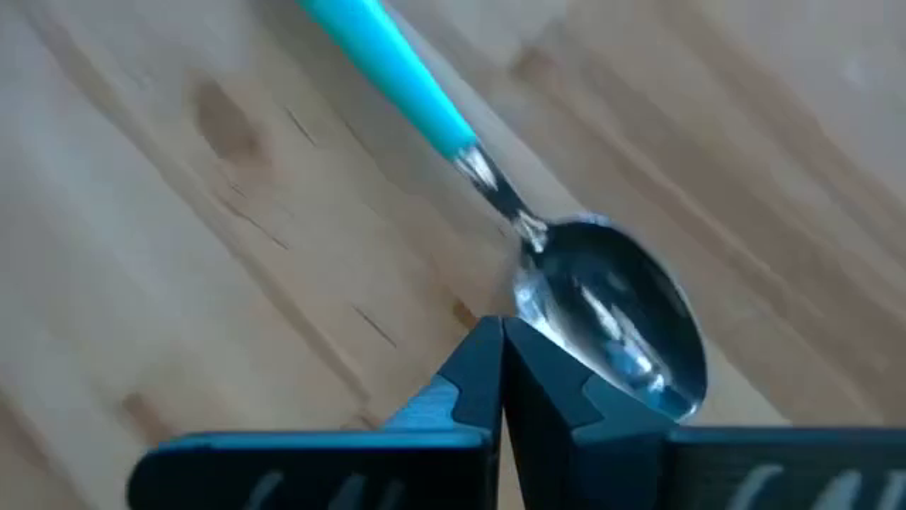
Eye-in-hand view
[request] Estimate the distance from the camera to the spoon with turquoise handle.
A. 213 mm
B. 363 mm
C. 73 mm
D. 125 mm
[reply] D.
